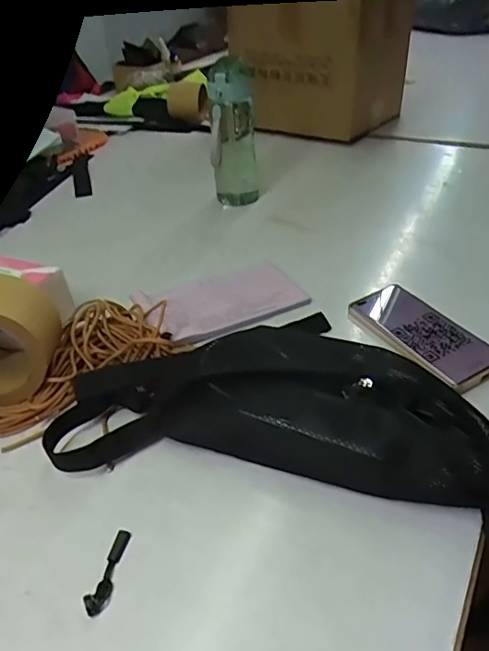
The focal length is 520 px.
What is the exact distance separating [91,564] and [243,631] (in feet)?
0.40

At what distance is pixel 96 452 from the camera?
0.43 m

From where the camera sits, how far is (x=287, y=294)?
0.63 meters

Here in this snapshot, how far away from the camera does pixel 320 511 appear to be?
400mm

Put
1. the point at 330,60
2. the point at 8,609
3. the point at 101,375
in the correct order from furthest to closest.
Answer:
the point at 330,60 → the point at 101,375 → the point at 8,609

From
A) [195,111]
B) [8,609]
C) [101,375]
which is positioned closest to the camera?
[8,609]

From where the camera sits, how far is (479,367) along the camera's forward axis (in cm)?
48.9

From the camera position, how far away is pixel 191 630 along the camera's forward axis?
343 millimetres

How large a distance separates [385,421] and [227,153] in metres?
0.55

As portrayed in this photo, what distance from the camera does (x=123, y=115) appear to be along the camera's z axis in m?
1.19

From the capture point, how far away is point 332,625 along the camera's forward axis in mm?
340

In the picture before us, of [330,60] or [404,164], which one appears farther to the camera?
[404,164]

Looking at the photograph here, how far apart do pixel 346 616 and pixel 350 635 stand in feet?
0.04

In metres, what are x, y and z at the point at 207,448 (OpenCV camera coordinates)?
(-0.032, 0.107, 0.448)

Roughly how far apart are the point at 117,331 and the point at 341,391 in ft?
0.87

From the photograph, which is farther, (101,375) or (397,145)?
(397,145)

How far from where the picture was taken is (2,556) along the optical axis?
0.39 meters

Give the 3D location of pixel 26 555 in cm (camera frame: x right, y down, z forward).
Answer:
(-16.4, 17.3, 38.8)

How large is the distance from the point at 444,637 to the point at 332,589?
7.4 cm

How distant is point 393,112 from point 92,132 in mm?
641

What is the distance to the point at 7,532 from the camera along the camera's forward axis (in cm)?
40.3

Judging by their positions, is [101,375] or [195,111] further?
[195,111]

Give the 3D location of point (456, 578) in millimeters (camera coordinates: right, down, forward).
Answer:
(146, 175, 356)
